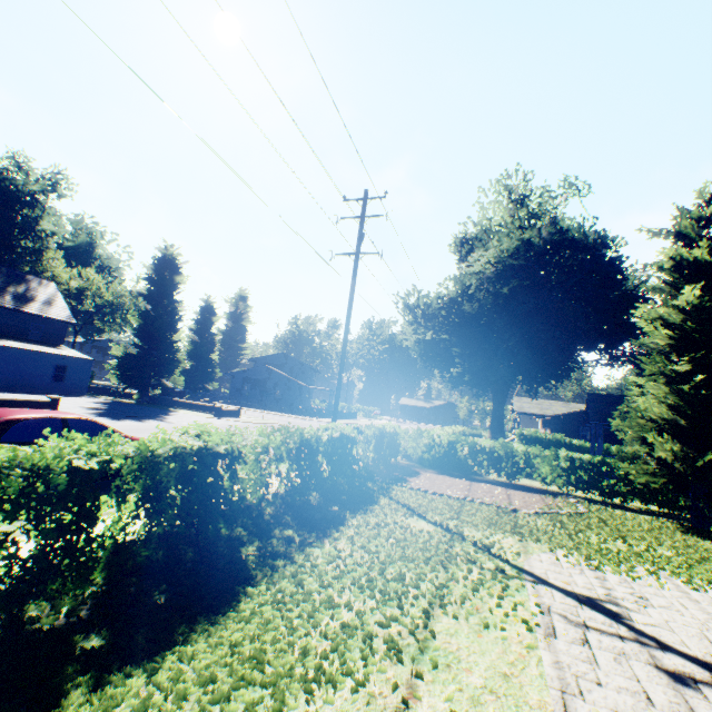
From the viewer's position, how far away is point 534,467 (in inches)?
628

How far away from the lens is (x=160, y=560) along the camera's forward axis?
15.8 feet

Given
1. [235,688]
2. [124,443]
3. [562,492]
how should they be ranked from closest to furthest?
[235,688] < [124,443] < [562,492]

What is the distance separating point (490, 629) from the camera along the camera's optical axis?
4664 millimetres

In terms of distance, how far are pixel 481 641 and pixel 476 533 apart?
441cm

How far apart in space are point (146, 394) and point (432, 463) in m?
29.5

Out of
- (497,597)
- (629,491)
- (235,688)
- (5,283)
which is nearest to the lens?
(235,688)

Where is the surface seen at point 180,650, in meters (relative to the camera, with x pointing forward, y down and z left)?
(3.51, 2.90, 1.73)

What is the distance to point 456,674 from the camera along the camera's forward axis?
376cm

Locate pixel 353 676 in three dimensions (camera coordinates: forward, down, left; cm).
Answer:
(348, 314, 3)

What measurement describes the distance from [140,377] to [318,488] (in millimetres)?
29848

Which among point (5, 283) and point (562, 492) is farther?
point (5, 283)

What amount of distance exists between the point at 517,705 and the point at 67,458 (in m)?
5.19

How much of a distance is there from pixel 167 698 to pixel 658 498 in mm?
17951

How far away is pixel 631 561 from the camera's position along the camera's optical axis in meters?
7.92

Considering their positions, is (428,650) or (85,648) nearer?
(85,648)

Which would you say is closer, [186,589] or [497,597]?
[186,589]

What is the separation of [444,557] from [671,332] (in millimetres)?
12838

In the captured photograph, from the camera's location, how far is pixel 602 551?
26.8 ft

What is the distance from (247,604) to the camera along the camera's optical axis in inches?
173

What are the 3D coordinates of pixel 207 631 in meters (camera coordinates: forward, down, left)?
(3.80, 2.94, 1.58)

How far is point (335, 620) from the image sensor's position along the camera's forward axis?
4.39 meters

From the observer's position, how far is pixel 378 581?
554cm
